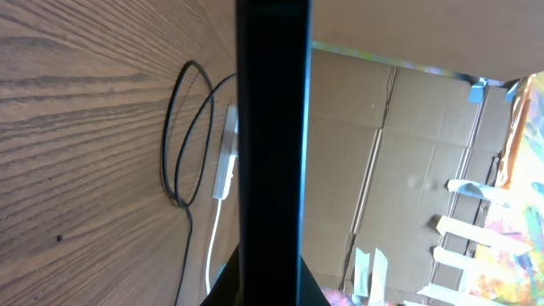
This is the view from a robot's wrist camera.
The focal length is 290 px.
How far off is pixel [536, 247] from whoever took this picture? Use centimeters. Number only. 99.9
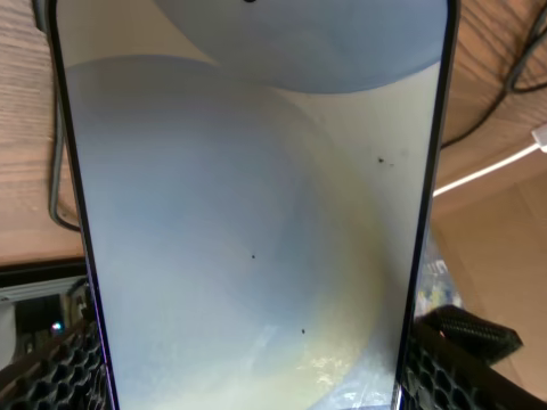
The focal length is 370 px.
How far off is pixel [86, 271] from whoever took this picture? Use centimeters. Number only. 34.8
